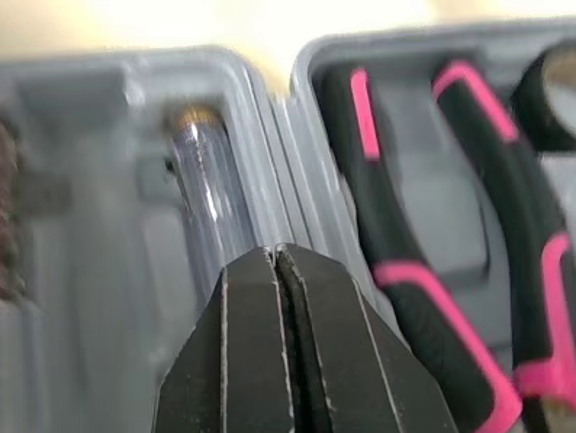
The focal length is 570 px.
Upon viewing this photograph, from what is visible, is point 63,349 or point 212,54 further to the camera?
point 212,54

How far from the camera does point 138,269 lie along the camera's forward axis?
12.7 centimetres

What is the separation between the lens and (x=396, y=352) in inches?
2.62

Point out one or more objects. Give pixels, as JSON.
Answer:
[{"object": "clear plastic tube-shaped handle", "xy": [208, 180]}]

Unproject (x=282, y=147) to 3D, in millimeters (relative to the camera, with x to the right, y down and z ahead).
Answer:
(-2, -16, 134)

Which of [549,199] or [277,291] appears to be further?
[549,199]

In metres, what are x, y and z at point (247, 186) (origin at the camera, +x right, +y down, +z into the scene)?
(-0.010, -0.007, 0.129)

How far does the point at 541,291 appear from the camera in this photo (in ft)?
0.439

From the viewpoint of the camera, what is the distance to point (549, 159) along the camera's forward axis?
0.155 meters

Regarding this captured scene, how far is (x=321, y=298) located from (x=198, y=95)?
0.079 meters

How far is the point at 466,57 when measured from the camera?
161 mm

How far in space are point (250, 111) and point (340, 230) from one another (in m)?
0.035

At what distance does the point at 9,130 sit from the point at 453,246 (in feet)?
0.365

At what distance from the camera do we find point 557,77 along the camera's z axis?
0.553 feet

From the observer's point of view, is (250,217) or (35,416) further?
(250,217)

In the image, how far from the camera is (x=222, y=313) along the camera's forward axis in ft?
0.229

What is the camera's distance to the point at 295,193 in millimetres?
130

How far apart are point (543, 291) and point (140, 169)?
0.320ft
